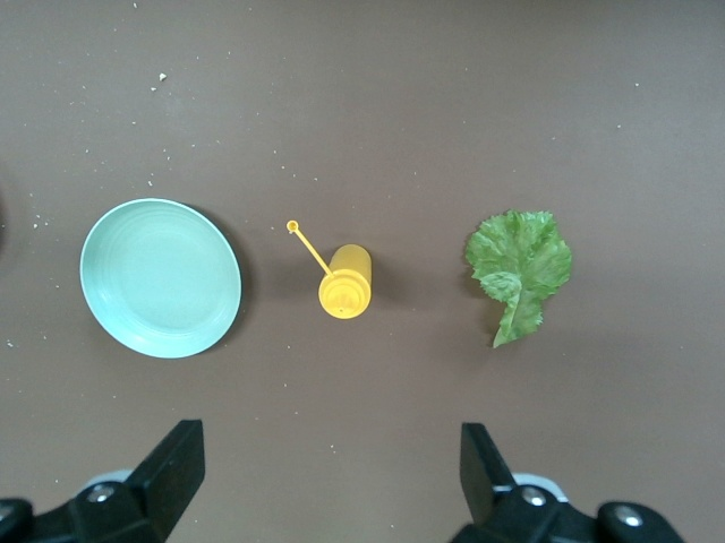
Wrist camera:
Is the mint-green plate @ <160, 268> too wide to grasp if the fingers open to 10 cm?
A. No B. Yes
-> B.
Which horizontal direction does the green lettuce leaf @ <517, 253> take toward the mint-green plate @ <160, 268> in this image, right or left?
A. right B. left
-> B.
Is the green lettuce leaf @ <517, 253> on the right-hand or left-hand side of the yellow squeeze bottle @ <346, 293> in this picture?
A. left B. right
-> B.
